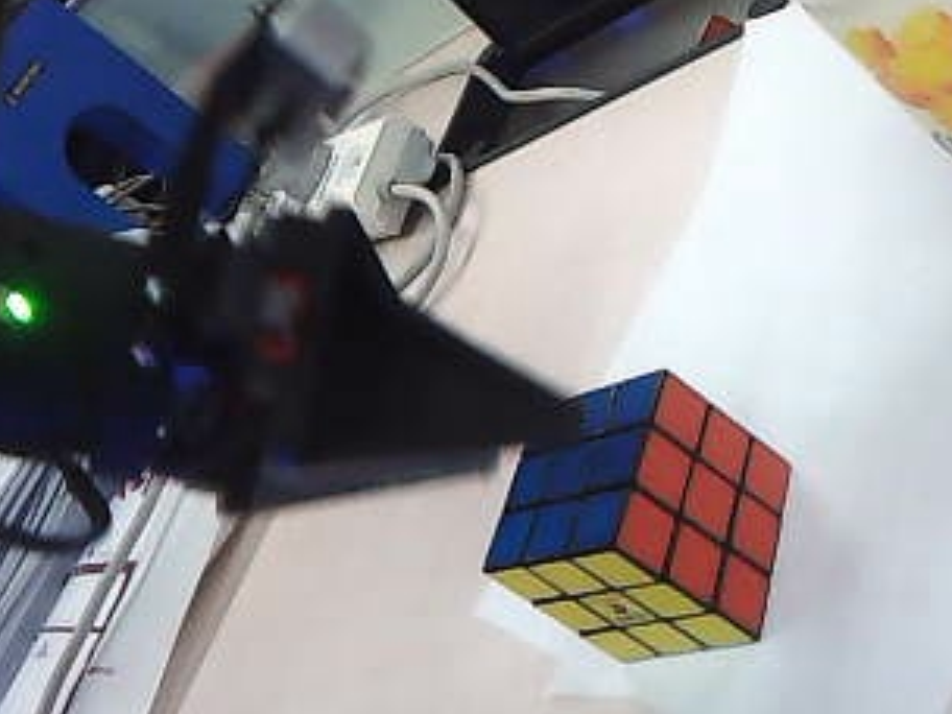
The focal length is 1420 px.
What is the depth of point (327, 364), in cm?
32.9
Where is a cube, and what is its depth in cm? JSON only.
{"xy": [637, 530], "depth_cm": 37.5}
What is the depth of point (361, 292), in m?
0.333
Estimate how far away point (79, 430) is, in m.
0.341
